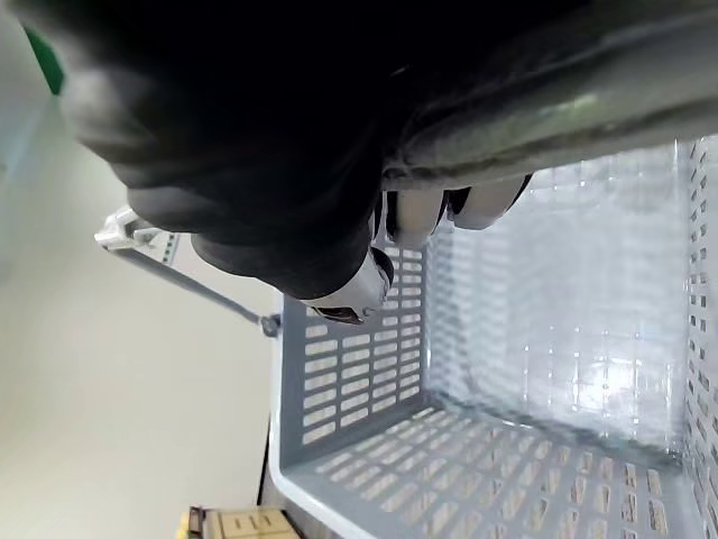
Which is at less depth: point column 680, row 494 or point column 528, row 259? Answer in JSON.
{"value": "point column 680, row 494"}
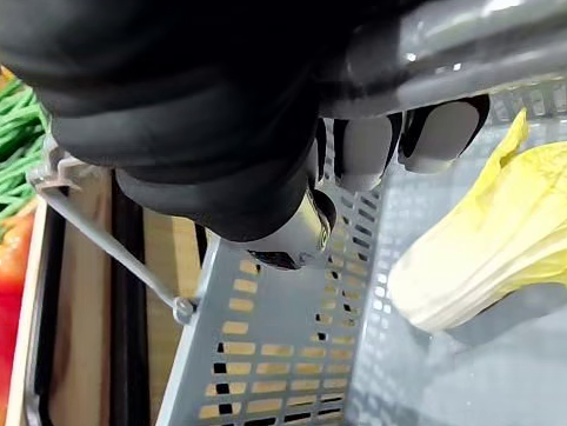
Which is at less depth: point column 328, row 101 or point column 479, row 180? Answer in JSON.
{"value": "point column 328, row 101"}
